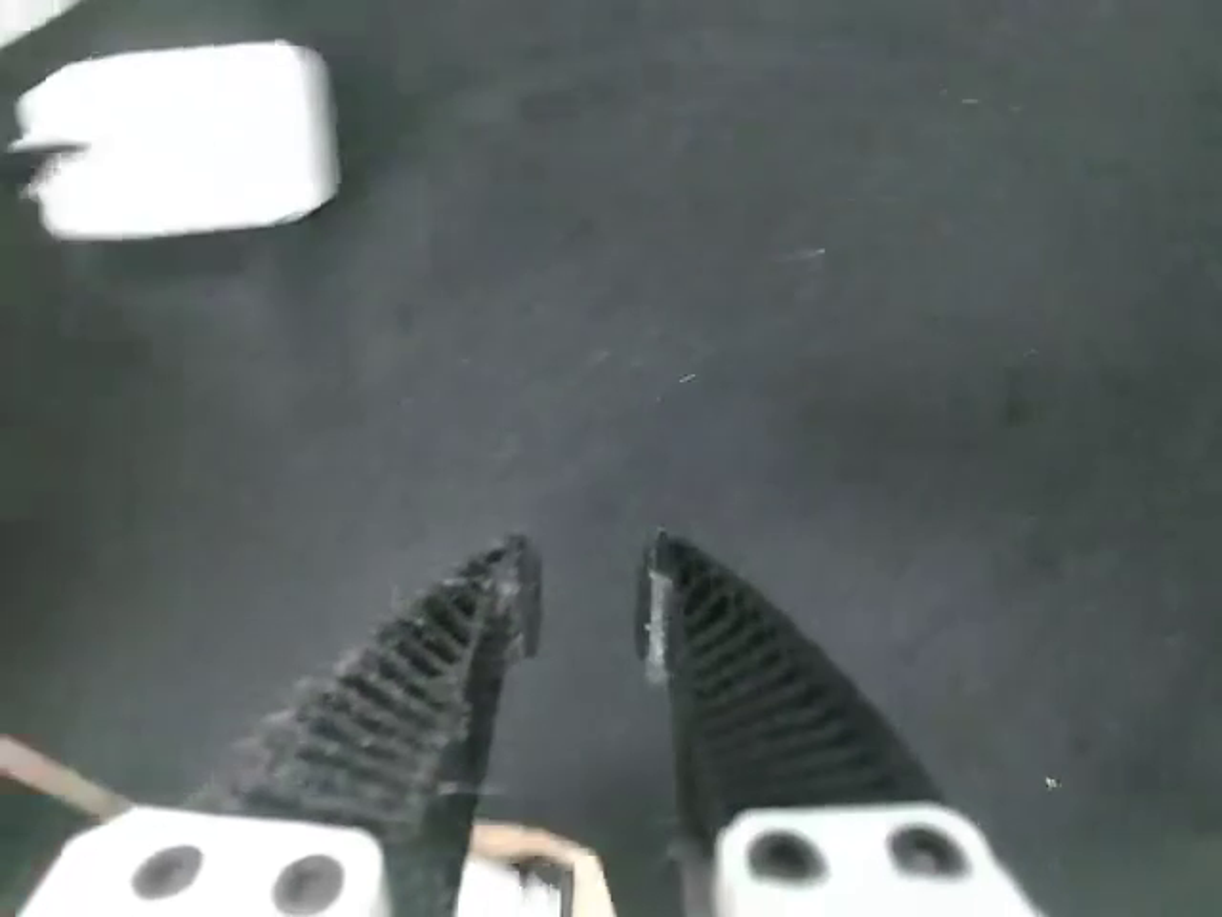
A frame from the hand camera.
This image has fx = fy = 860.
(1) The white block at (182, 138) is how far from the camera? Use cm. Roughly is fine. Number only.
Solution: 18
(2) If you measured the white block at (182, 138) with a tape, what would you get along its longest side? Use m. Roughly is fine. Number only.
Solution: 0.06
